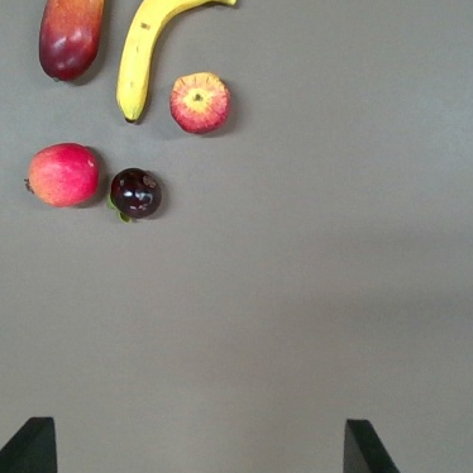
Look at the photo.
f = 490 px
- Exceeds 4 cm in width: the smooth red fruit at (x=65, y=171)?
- Yes
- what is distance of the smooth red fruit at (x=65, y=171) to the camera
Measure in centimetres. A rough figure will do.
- 55 cm
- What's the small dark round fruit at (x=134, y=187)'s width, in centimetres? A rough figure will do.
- 6 cm
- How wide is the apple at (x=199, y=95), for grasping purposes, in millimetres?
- 66 mm
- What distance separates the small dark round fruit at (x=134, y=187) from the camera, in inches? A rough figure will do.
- 22 in
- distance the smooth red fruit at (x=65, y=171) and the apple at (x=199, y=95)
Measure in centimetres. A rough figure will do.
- 17 cm
